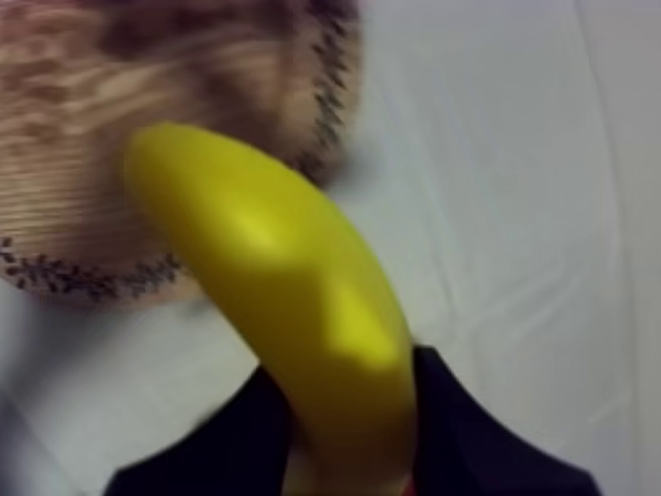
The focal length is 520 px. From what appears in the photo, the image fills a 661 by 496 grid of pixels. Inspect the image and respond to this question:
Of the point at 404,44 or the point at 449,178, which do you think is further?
the point at 449,178

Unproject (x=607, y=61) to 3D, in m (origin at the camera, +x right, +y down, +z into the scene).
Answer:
(0.239, -0.165, 0.380)

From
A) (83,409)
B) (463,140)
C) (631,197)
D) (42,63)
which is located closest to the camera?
(42,63)

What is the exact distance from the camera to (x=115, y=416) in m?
0.326

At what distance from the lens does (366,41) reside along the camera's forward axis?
0.330 metres

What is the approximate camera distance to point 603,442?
0.505m

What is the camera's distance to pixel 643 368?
1.610 ft

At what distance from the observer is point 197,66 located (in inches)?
11.72

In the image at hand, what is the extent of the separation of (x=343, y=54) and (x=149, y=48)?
4.88 inches

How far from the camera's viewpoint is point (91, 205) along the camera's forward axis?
294mm

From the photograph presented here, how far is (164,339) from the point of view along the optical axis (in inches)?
12.93

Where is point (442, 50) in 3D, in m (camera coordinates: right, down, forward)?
(0.080, -0.144, 0.348)

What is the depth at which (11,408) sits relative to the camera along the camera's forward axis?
300mm

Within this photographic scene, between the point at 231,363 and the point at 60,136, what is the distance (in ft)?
0.621

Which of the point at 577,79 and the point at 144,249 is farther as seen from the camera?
the point at 577,79

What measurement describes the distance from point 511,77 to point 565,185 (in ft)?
0.353

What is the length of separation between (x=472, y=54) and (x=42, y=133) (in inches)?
11.97
